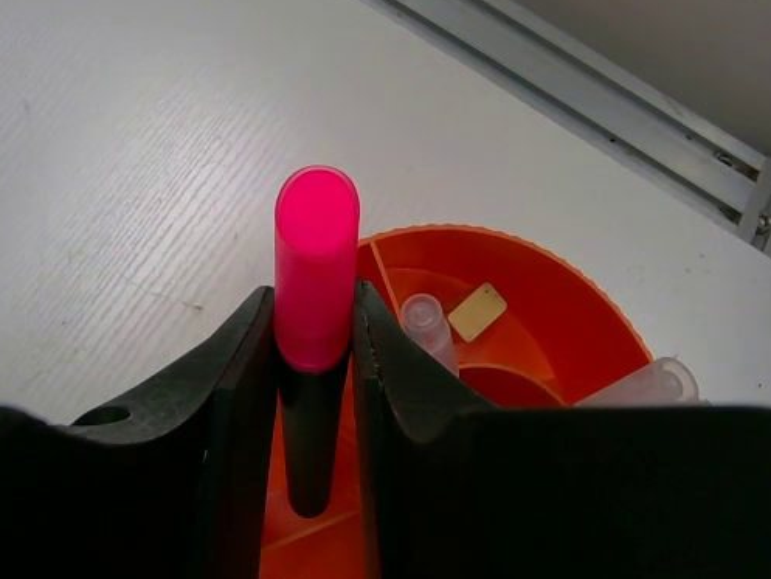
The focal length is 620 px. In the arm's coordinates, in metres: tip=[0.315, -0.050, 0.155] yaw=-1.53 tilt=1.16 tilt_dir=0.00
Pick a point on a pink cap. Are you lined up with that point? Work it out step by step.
Pink cap: pixel (320, 199)
Where the gripper would land, going straight down: (316, 297)
Offset right in the image ≈ -0.002 m
Offset up in the image ≈ 0.011 m
Image right, in the arm's axes = (cos(yaw), sin(yaw)) = (cos(-1.53), sin(-1.53)) = (0.041, -0.999)
Image up, in the arm's axes = (-sin(yaw), cos(yaw)) = (0.999, 0.041)
Move = offset right × image right + offset up × image up = -0.002 × (0.041, -0.999) + 0.011 × (0.999, 0.041) = (0.011, 0.002) m
New position = tip + move = (0.315, -0.050) + (0.011, 0.002) = (0.326, -0.048) m
Distance to move = √(0.011² + 0.002²) = 0.011 m
Lined up (within 0.02 m)? 0.011 < 0.02, so yes
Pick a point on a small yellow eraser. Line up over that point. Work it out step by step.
Small yellow eraser: pixel (484, 306)
Where the gripper would land, going straight down: (316, 297)
Offset right in the image ≈ 0.067 m
Offset up in the image ≈ 0.009 m
Image right, in the arm's axes = (cos(yaw), sin(yaw)) = (cos(-1.53), sin(-1.53)) = (0.041, -0.999)
Image up, in the arm's axes = (-sin(yaw), cos(yaw)) = (0.999, 0.041)
Move = offset right × image right + offset up × image up = 0.067 × (0.041, -0.999) + 0.009 × (0.999, 0.041) = (0.012, -0.067) m
New position = tip + move = (0.315, -0.050) + (0.012, -0.067) = (0.327, -0.117) m
Distance to move = √(0.012² + (-0.067)²) = 0.068 m
Lined up already (within 0.02 m)? 0.068 ≥ 0.02, so no
